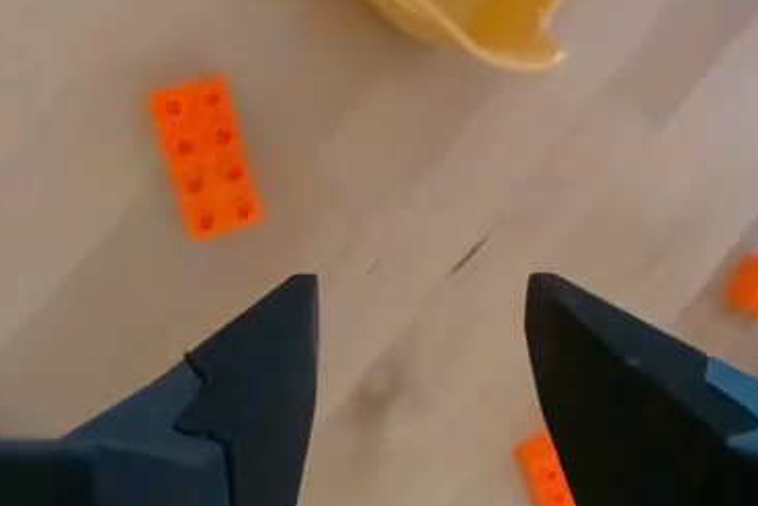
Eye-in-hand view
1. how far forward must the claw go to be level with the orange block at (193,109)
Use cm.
16.7
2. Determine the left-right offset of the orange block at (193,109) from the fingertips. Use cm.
7.5 left
